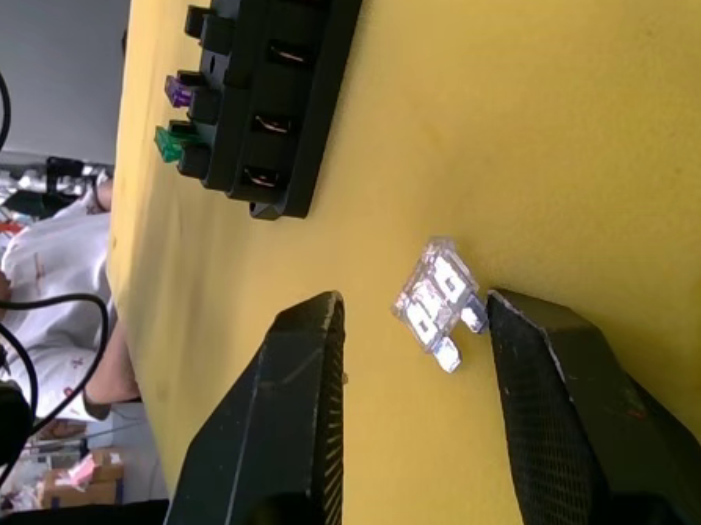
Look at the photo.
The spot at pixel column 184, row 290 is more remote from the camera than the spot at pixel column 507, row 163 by 198 mm.
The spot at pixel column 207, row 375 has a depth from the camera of 255 mm.
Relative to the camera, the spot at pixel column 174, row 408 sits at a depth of 304 mm.
